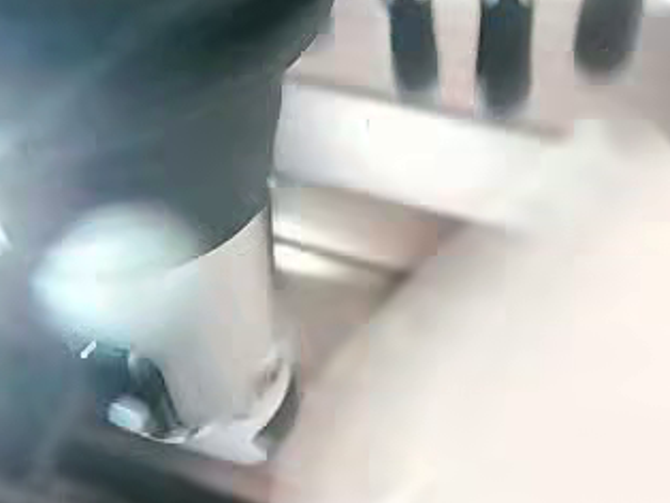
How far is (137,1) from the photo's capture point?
0.117 meters

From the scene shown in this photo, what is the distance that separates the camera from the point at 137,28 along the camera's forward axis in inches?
4.84

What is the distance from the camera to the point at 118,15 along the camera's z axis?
4.68 inches

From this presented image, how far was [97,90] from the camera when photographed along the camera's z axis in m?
0.137

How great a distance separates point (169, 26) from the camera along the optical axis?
124mm

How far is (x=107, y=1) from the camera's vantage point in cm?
11.5
